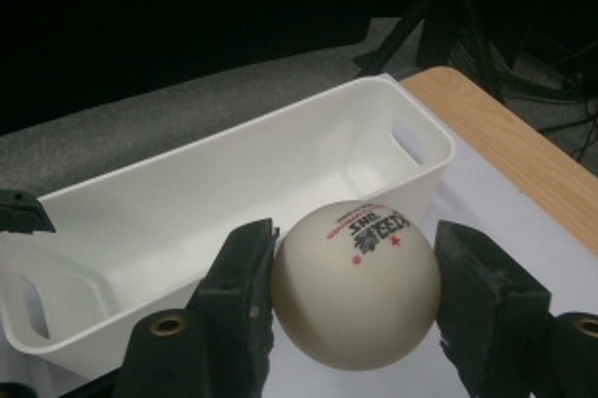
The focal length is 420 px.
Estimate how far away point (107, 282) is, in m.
0.32
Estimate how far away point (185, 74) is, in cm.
122.9
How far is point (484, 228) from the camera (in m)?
0.36
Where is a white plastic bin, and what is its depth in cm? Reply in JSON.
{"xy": [354, 144], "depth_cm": 36.0}
